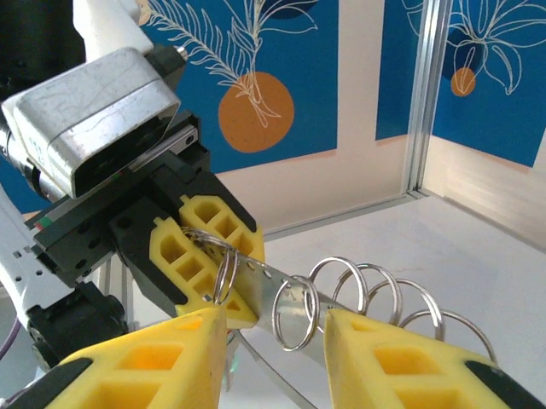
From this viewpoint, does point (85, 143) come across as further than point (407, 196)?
No

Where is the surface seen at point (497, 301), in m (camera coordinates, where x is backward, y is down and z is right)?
(-0.511, 0.149, 0.349)

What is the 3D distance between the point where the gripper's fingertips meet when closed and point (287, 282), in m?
0.021

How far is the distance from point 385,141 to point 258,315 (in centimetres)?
77.2

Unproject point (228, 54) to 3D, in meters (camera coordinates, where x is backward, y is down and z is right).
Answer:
(-0.611, -0.274, -0.079)

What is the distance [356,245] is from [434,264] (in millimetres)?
143

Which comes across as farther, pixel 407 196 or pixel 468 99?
pixel 407 196

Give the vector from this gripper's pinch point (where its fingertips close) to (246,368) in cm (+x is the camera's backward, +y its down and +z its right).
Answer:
(-34.4, 18.2, -3.3)

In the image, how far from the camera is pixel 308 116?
2.375 feet

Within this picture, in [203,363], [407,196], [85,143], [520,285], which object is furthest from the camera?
[407,196]

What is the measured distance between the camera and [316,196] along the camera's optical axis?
82.9cm

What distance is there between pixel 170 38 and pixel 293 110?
271 millimetres

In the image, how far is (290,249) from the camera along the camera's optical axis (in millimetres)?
664

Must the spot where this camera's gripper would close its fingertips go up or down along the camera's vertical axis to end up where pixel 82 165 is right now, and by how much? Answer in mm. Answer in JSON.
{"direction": "up", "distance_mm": 45}

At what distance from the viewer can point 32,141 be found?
0.096 metres

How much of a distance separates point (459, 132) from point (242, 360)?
26.45 inches

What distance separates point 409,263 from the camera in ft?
1.972

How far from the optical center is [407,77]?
30.57 inches

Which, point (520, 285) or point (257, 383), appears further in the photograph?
point (520, 285)

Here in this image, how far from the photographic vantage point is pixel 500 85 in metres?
0.647

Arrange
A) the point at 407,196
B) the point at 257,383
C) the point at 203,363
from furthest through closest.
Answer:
the point at 407,196, the point at 257,383, the point at 203,363

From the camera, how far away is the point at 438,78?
2.527ft

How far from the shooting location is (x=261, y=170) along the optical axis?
2.427 ft

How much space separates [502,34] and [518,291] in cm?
46.8

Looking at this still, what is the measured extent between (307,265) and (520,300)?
1.101 ft

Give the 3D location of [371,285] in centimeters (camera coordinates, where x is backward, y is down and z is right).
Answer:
(-55.7, 13.6, 16.7)

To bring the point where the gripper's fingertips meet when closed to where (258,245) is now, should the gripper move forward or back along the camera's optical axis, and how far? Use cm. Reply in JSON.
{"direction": "forward", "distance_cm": 7.2}
